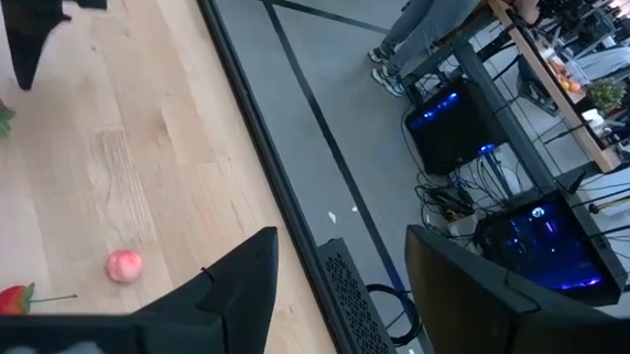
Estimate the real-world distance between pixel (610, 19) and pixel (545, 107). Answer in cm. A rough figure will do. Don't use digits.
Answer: Eighty-six centimetres
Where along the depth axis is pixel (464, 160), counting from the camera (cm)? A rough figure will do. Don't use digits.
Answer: Two hundred thirty-three centimetres
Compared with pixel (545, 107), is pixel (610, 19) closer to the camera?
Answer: Yes
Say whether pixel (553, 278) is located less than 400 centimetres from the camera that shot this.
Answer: Yes
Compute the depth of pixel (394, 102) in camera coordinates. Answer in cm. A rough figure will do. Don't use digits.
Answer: Two hundred sixty-three centimetres
